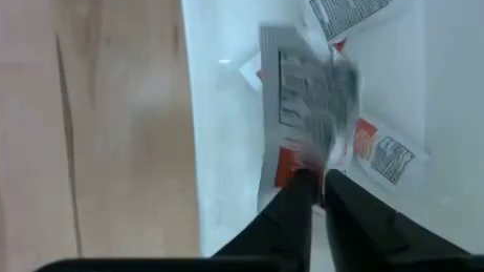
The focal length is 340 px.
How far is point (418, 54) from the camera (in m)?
0.190
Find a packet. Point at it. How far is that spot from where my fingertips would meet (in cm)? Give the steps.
Where the fingertips would meet: at (325, 186), depth ≈ 10.9 cm
Packet: at (391, 157), depth ≈ 19.4 cm
Forward = object depth - fingertip depth = 19.4 - 10.9 = 8.5 cm
Right of the fingertips ≈ 4.6 cm
Down from the fingertips ≈ -0.2 cm
Distance = √(forward² + right² + down²) = √(8.5² + 4.6² + (-0.2)²) = 9.7 cm
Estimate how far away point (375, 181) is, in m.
0.193
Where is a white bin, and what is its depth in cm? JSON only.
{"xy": [458, 63], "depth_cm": 16.8}
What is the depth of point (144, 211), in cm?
17.9
